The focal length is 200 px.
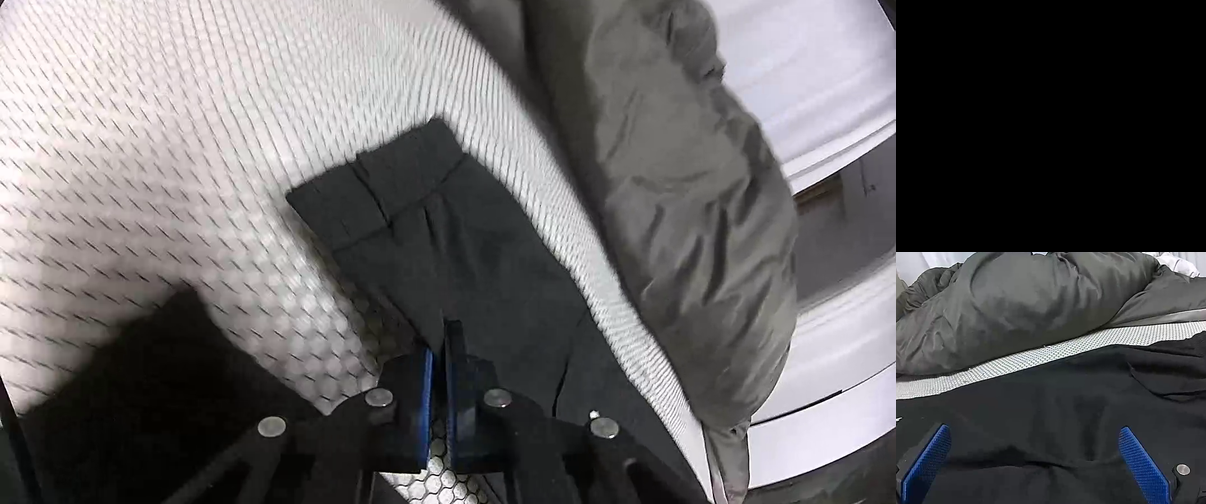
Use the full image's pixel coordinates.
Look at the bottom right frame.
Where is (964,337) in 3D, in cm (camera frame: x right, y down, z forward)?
(-21.6, -10.0, 46.5)

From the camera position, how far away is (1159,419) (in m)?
0.193

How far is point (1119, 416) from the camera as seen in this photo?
224 mm

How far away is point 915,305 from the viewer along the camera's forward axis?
64.4 cm

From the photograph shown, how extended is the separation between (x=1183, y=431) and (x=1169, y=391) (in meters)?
0.081

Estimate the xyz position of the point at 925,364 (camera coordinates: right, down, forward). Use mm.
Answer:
(-358, -36, 496)

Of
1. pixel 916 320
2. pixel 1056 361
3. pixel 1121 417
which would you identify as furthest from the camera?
pixel 916 320

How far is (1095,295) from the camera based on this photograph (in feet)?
1.467

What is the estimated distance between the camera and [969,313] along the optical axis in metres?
0.451

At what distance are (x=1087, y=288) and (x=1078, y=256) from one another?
11.4 centimetres

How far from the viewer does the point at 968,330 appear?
0.458 meters

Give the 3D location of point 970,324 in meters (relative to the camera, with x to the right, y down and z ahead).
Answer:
(-0.194, -0.130, 0.455)

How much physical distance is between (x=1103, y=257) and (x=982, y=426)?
51.9cm

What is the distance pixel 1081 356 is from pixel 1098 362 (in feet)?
0.130

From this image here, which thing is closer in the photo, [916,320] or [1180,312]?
[1180,312]

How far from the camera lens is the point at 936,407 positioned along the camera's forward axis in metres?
0.352

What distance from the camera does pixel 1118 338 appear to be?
439 millimetres

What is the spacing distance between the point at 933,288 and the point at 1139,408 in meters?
0.863

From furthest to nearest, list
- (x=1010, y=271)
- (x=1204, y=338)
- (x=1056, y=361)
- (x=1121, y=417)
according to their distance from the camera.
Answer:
1. (x=1010, y=271)
2. (x=1056, y=361)
3. (x=1204, y=338)
4. (x=1121, y=417)

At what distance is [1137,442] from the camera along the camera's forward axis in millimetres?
91

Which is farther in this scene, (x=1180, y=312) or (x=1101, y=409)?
(x=1180, y=312)

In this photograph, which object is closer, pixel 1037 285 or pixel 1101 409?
pixel 1101 409

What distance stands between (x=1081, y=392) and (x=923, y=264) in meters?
1.786
